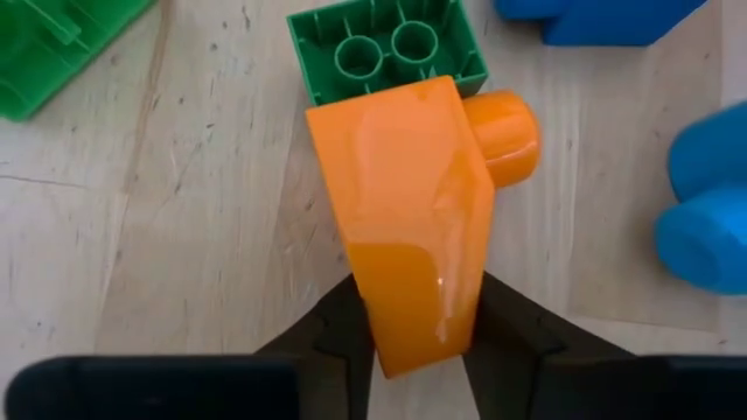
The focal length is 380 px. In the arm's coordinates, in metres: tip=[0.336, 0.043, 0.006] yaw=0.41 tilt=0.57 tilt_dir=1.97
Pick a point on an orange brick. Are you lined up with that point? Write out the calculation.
Orange brick: at (414, 222)
Where the gripper would land: (412, 276)
Error right in the image ≈ -0.002 m
Error up in the image ≈ 0.010 m
Image right, in the arm's axes = (cos(yaw), sin(yaw)) = (cos(0.41), sin(0.41)) = (0.917, 0.399)
Image up, in the arm's axes = (-sin(yaw), cos(yaw)) = (-0.399, 0.917)
Move = error right × image right + error up × image up = -0.002 × (0.917, 0.399) + 0.010 × (-0.399, 0.917) = (-0.006, 0.008) m
Goal = tip + move = (0.336, 0.043) + (-0.006, 0.008) = (0.330, 0.051) m
Distance to move = √((-0.006)² + 0.008²) = 0.010 m
Lined up (within 0.02 m)? 0.010 < 0.02, so yes
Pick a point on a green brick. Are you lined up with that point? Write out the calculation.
Green brick: at (386, 47)
Where the gripper would land: (412, 276)
Error right in the image ≈ -0.008 m
Error up in the image ≈ 0.062 m
Image right, in the arm's axes = (cos(yaw), sin(yaw)) = (cos(0.41), sin(0.41)) = (0.917, 0.399)
Image up, in the arm's axes = (-sin(yaw), cos(yaw)) = (-0.399, 0.917)
Move = error right × image right + error up × image up = -0.008 × (0.917, 0.399) + 0.062 × (-0.399, 0.917) = (-0.032, 0.054) m
Goal = tip + move = (0.336, 0.043) + (-0.032, 0.054) = (0.304, 0.097) m
Distance to move = √((-0.032)² + 0.054²) = 0.063 m
Lined up (within 0.02 m)? 0.063 ≥ 0.02, so no
